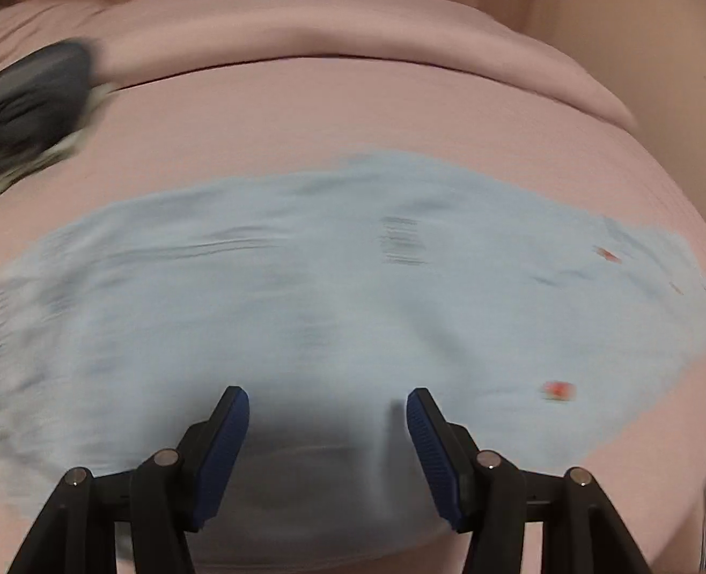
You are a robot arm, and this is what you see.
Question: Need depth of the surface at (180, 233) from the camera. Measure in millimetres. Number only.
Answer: 159

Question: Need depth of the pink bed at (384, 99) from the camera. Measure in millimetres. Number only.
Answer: 310

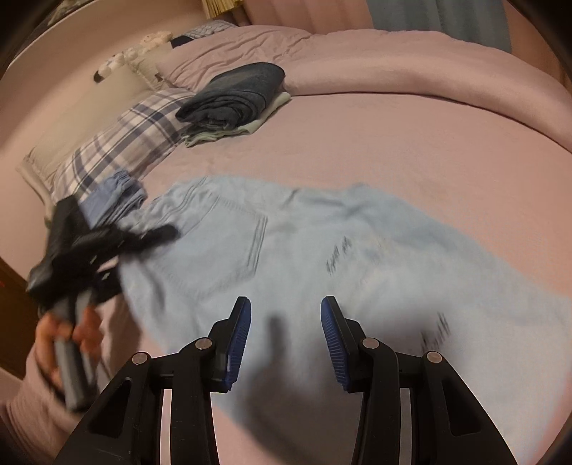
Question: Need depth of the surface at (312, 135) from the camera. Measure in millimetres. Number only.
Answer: 315

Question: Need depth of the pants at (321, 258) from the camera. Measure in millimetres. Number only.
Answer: 166

